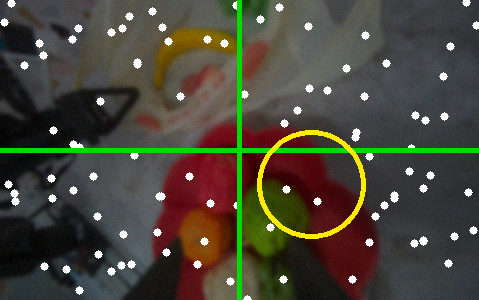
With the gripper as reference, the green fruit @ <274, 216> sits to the right.
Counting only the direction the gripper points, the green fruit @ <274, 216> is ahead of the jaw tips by 5 centimeters.
